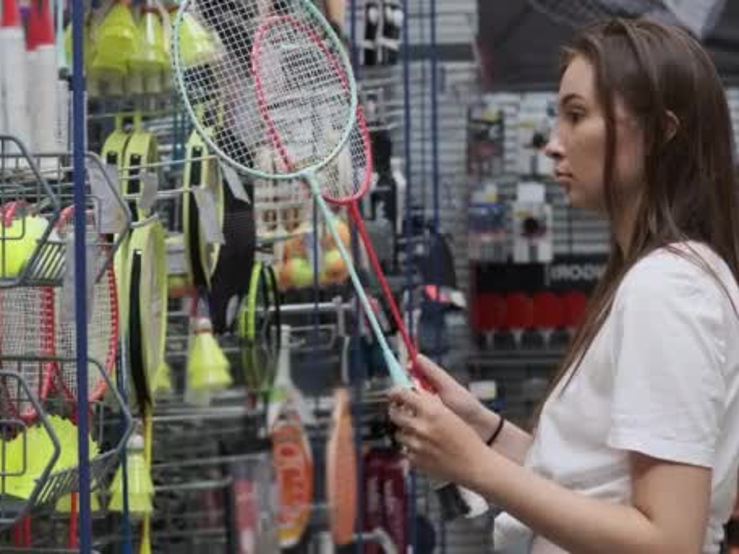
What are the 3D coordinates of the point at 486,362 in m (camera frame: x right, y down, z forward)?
(0.53, 0.39, 7.51)

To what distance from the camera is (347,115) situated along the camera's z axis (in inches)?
108

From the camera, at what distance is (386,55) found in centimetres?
521

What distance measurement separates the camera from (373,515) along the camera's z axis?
18.7 feet

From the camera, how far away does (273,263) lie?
4522 millimetres

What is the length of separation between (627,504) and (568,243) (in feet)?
19.4

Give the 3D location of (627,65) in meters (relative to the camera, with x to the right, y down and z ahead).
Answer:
(0.33, -0.27, 2.08)

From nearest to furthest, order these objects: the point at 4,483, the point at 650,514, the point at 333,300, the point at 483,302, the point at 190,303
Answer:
the point at 650,514 < the point at 4,483 < the point at 190,303 < the point at 333,300 < the point at 483,302

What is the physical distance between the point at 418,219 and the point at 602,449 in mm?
4076

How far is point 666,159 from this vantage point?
6.83 feet

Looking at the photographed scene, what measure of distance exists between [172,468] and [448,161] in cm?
334

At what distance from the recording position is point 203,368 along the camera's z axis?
364 centimetres

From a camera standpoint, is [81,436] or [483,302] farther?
[483,302]

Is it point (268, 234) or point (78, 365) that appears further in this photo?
point (268, 234)

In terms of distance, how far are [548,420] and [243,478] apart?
2.95 meters

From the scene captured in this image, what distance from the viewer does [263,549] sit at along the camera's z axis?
16.8 ft

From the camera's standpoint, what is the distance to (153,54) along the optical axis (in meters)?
3.58

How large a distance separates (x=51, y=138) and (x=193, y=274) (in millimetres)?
754

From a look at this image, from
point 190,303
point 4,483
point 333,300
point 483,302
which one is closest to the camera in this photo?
point 4,483

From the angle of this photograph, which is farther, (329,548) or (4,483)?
(329,548)

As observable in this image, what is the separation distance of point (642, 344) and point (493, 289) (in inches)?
222

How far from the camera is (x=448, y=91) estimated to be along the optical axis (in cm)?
771

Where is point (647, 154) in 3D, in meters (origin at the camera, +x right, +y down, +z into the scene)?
(0.35, -0.15, 2.08)
